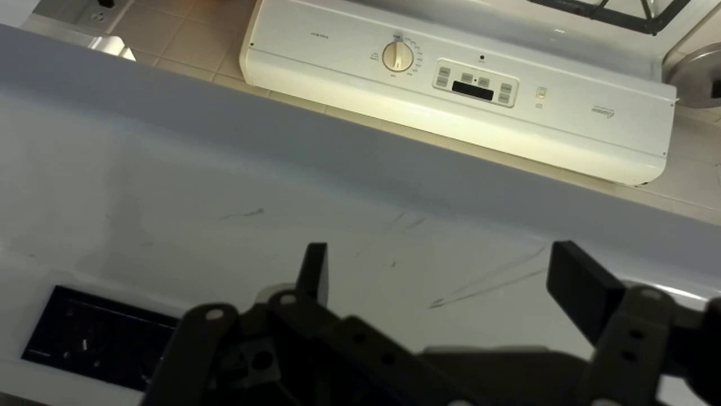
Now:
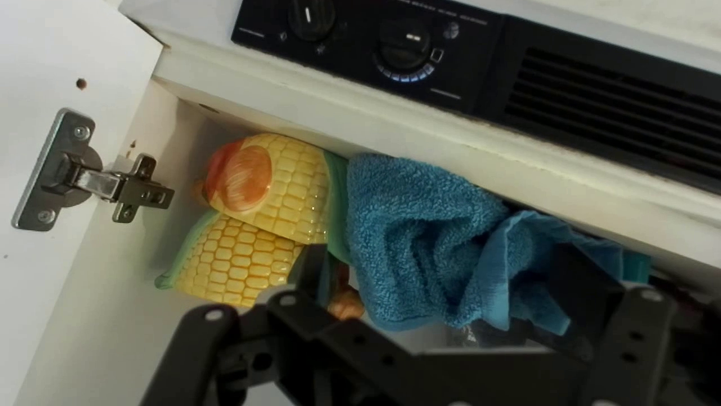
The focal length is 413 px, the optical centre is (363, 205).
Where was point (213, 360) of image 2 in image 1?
on the gripper
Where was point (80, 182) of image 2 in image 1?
out of view
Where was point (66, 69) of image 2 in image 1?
out of view
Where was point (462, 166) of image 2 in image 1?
out of view
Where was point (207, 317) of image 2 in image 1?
on the gripper
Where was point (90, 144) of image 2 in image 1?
out of view
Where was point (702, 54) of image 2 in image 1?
hidden
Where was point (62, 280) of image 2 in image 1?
out of view
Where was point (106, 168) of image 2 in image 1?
out of view
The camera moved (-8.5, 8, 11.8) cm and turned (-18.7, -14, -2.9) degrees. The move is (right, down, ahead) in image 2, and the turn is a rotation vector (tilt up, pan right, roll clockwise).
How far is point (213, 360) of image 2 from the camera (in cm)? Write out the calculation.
In image 1: it moves with the camera, so can't triangulate
Estimated depth ≈ 9.2 cm
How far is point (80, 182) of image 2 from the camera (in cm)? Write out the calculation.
In image 1: out of view, so can't triangulate
Estimated depth ≈ 23.4 cm
